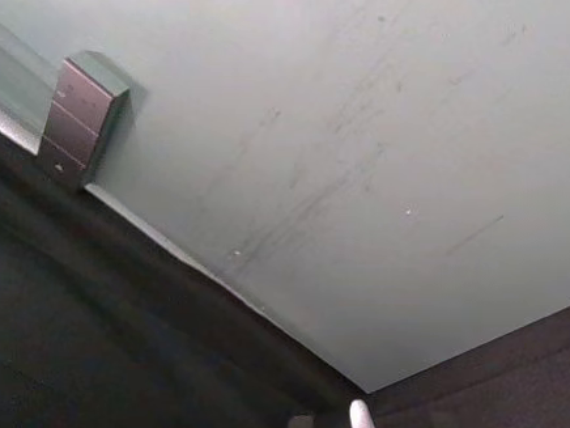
Please report the distance between the lens and the point at 139,217. In mm, please. Answer in JSON. Answer: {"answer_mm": 1014}
Looking at this photo, is the point at 92,186 or the point at 323,126 farther from where the picture was taken? Answer in JSON. Answer: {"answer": "point at 92,186"}
Which lies at a shorter distance from the camera: the point at 455,287 or the point at 375,323? Answer in JSON. Answer: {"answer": "point at 455,287"}
Find the distance between the point at 375,323 and the point at 266,232. In mm, please. Answer in JSON. Answer: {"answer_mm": 262}
